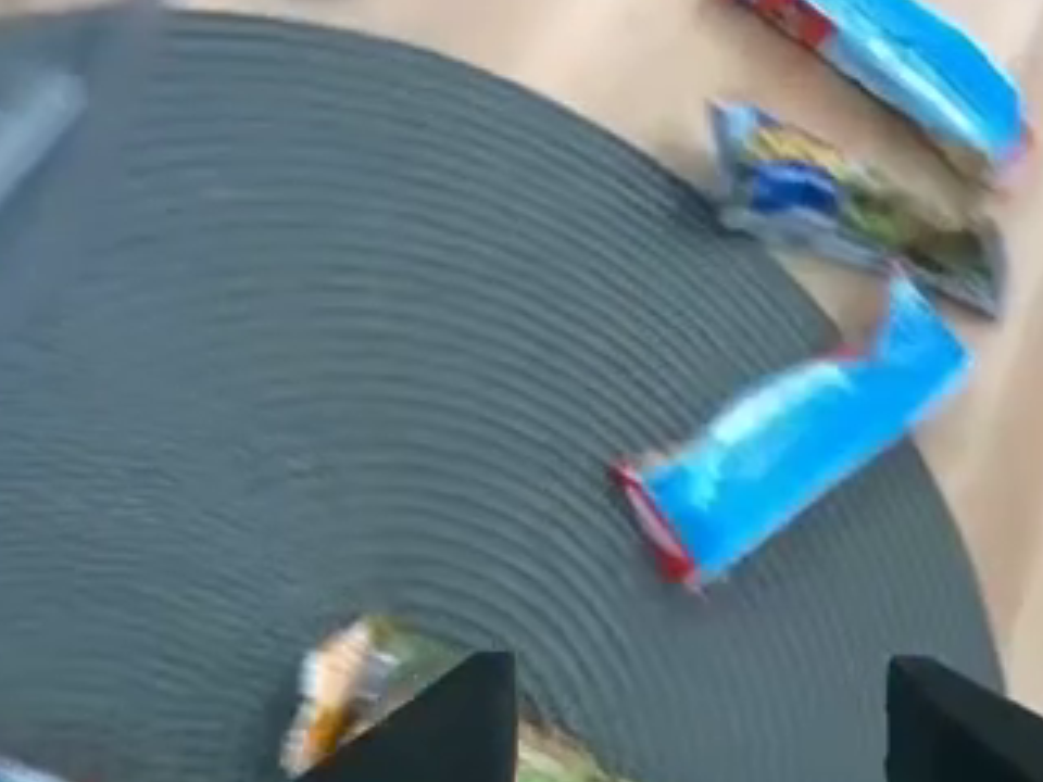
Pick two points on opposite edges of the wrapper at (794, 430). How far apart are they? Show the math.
True size: about 3.3 cm
Opposite edges: (760, 382), (833, 486)
Apparent size = sqrt((833 - 760)^2 + (486 - 382)^2) = 127 px
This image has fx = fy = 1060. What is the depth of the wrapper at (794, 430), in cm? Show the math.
Distance from the camera = focal length * true size / apparent size = 1060 * 3.3 / 127 = 27.5 cm
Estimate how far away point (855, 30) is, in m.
0.326
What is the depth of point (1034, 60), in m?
0.404
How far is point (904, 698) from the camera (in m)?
0.101
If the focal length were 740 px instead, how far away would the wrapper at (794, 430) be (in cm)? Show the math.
Distance from the camera = focal length * true size / apparent size = 740 * 3.3 / 127 = 19.2 cm
